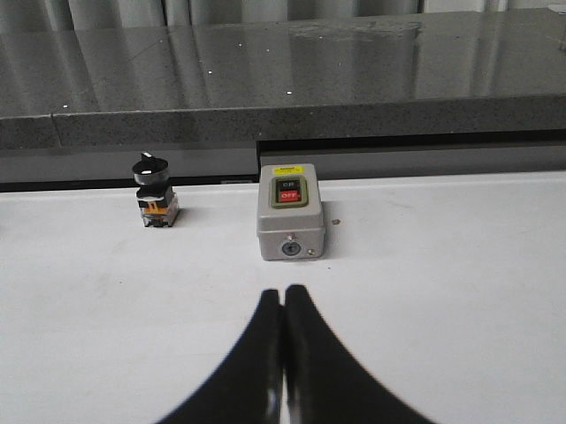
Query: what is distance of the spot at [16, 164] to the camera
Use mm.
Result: 512
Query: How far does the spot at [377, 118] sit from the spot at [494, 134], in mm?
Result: 136
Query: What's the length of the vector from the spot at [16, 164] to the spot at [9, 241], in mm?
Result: 119
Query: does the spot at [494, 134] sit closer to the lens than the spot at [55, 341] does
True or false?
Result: False.
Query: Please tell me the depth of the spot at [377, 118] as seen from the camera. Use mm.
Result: 452
